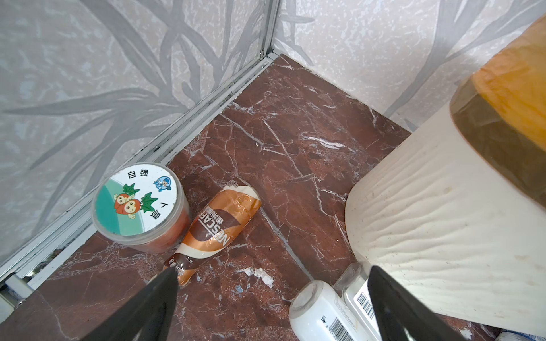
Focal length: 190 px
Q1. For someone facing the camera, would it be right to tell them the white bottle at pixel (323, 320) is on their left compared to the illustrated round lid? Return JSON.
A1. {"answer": "yes"}

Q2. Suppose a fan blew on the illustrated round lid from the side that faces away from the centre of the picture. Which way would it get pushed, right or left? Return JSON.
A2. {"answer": "right"}

